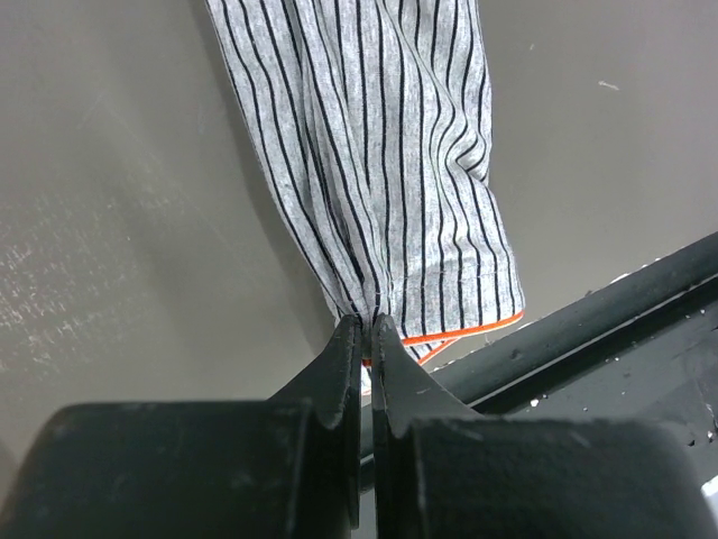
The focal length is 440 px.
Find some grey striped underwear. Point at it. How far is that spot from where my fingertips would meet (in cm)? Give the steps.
Where the fingertips would meet: pixel (367, 326), depth ≈ 14.9 cm
Grey striped underwear: pixel (365, 94), depth ≈ 14.5 cm
Ahead = object depth - fingertip depth = 14.5 - 14.9 = -0.4 cm
Right of the fingertips ≈ -0.1 cm
Down from the fingertips ≈ -7.7 cm
Straight-line distance = √(ahead² + right² + down²) = √((-0.4)² + (-0.1)² + (-7.7)²) = 7.7 cm
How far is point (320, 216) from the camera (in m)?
0.15
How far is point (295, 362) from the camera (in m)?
0.18
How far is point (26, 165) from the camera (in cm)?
13.6
